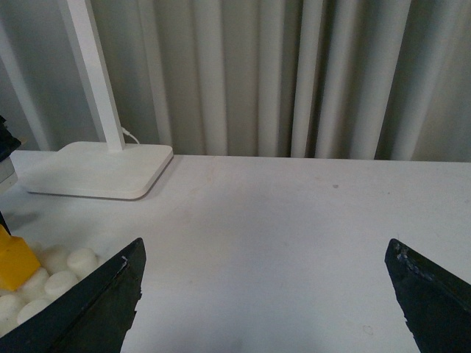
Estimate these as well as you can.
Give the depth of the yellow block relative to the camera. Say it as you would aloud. Two hundred fifty-eight millimetres.
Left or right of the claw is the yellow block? Left.
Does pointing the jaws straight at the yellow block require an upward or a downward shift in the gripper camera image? Down.
